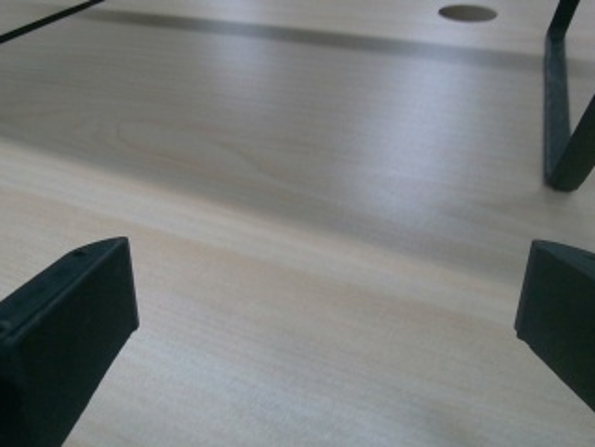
### How far is pixel <460, 224> from where the picture was taken (centimetres)? Don't use digits.
twenty-four centimetres

### What distance separates pixel <558, 116> from the camera (centimetres)? Don't use digits.
thirty-two centimetres

### what is distance of pixel <465, 334> to the camera
Answer in centimetres. Don't use digits.
nineteen centimetres

